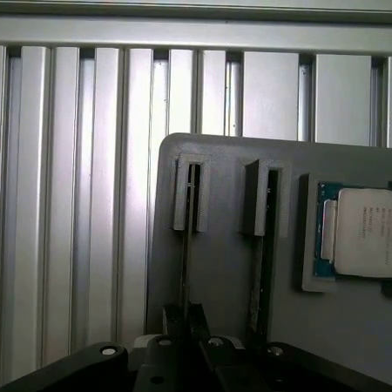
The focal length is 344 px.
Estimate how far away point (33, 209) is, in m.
0.184
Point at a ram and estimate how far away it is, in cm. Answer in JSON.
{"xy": [185, 252], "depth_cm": 16.3}
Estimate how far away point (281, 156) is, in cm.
17.7
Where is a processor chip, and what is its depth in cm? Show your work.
Position in the image: (368, 232)
Edges: (371, 277), (377, 189)
Size in pixels = √((377 - 371)² + (277 - 189)²) = 88 px
Actual size ≈ 4.2 cm
Distance = focal length × actual size / size in pixels = 344 × 4.2 / 88 = 16.4 cm
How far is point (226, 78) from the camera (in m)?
0.187
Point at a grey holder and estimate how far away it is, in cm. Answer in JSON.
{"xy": [226, 279], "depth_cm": 17.6}
